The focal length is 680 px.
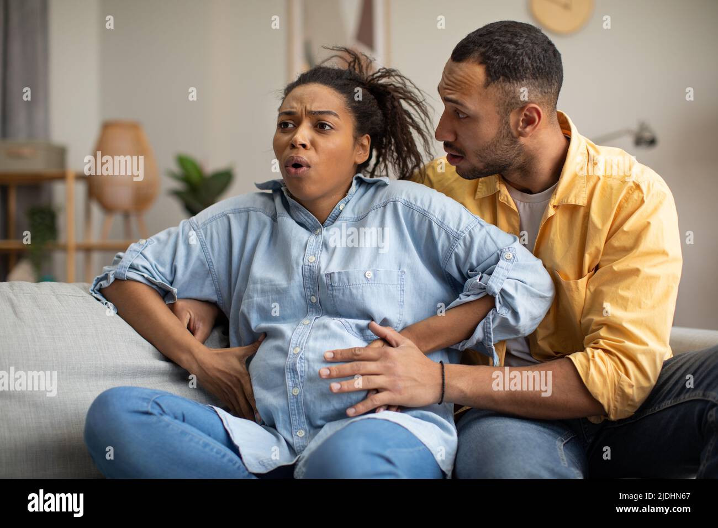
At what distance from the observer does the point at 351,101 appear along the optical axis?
4.79 feet

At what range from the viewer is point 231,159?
403 cm

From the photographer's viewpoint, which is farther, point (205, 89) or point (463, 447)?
point (205, 89)

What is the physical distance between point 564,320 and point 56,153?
10.7 ft

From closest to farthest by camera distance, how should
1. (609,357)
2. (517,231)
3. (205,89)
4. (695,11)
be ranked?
(609,357) → (517,231) → (695,11) → (205,89)

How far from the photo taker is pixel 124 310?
138cm

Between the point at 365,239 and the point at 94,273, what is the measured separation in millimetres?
3260

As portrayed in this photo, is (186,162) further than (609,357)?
Yes

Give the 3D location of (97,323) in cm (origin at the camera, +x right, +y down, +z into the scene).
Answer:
(-51, 12, 131)

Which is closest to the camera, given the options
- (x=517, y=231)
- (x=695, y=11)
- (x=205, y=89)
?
(x=517, y=231)

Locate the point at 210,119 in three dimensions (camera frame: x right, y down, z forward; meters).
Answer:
(-0.89, -0.87, 4.05)

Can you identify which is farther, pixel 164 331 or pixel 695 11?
pixel 695 11

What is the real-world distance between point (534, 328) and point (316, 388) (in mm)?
438

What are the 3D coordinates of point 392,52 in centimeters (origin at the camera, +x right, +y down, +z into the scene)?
(18, -115, 368)

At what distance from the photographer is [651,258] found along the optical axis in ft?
4.16

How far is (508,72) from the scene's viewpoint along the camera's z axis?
1401 millimetres

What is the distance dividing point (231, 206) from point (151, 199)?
2587 mm

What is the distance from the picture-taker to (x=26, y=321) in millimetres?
1260

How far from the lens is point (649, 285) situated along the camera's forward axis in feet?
4.08

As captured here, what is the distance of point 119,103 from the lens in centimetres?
409

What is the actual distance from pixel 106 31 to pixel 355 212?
10.9ft

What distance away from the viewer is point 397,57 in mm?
3674

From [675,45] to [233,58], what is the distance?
241cm
